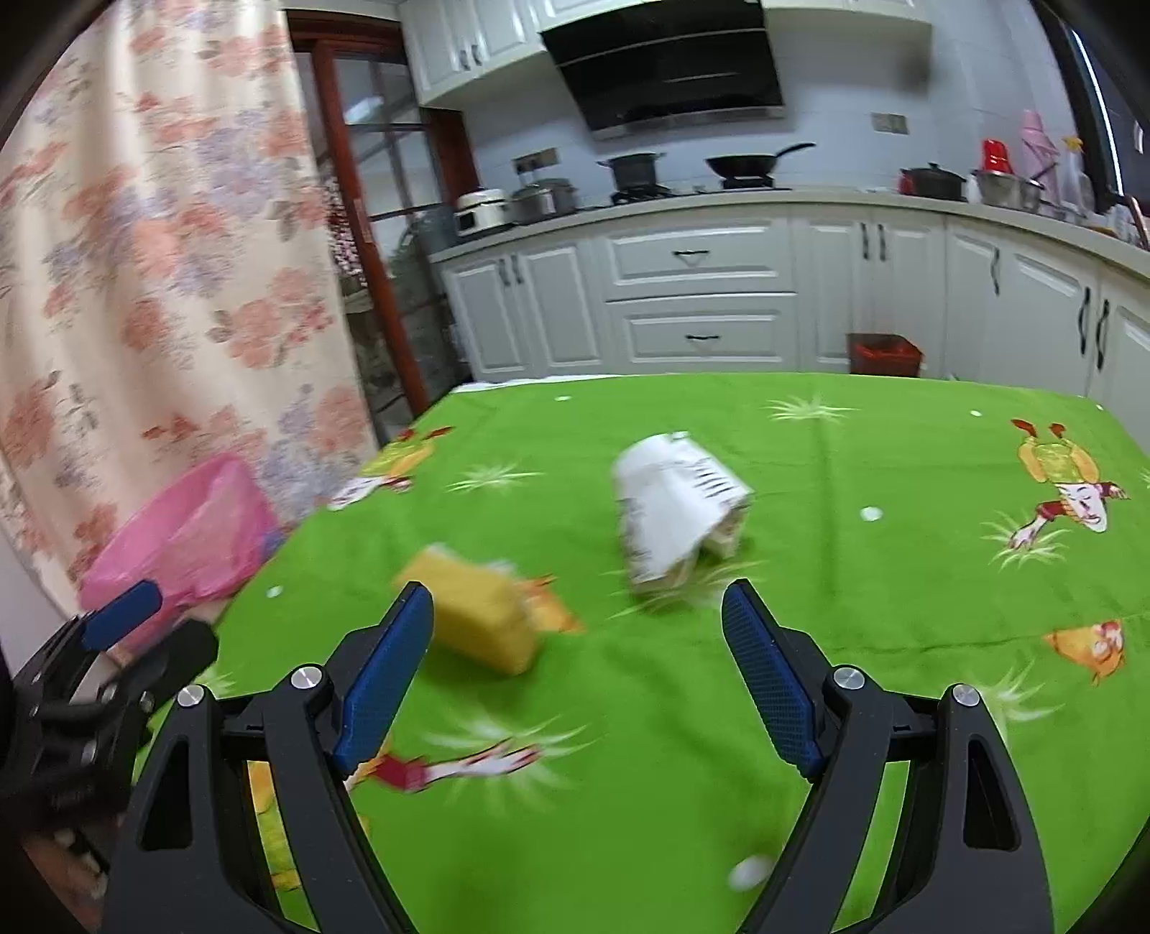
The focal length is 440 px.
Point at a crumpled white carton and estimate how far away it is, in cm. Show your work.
Position in the image: (672, 510)
Endpoints: (619, 522), (750, 500)
Span in the image = √((750 - 619)² + (522 - 500)²) = 133 px
Physical span ≈ 6.6 cm
Depth = focal length · physical span / span in the image = 440 · 6.6 / 133 = 21.8 cm
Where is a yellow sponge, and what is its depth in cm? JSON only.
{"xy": [477, 613], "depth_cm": 16.7}
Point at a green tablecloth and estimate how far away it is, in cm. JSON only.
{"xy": [898, 503], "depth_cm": 21.5}
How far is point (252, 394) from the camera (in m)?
0.530
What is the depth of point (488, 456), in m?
0.374
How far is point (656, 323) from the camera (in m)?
1.617
